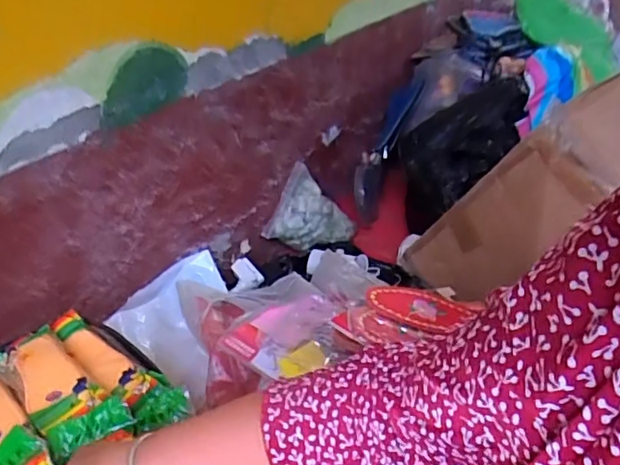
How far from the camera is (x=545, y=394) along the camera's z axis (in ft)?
0.744

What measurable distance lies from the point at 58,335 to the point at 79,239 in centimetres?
31.0

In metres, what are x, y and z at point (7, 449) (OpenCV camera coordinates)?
(-0.300, 0.215, 0.534)

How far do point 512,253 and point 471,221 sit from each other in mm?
77

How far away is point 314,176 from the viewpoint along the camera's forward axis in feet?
5.100

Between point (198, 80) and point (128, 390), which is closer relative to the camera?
point (128, 390)

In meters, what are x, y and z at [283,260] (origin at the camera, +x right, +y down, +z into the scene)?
(-0.062, 0.067, 1.300)

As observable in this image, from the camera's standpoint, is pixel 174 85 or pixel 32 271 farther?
pixel 174 85

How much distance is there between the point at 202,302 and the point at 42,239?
11.31 inches

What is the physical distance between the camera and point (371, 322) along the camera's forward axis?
62.9 cm

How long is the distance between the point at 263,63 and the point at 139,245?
0.502 m

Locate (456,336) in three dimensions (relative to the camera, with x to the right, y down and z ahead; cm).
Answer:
(8.0, 5.7, 30.4)

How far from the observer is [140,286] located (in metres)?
1.107

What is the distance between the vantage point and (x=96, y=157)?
3.239 feet

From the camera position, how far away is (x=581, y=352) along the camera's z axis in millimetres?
208

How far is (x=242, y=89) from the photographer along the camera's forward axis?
125.9 centimetres

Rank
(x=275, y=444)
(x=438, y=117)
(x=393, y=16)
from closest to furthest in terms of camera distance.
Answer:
(x=275, y=444) < (x=438, y=117) < (x=393, y=16)

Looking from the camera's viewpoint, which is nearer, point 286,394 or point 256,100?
point 286,394

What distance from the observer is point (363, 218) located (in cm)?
165.8

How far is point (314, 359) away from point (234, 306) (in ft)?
1.459

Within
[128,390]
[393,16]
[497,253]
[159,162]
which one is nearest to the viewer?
[128,390]

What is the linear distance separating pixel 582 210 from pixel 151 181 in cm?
75.6

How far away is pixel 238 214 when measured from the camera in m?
1.355
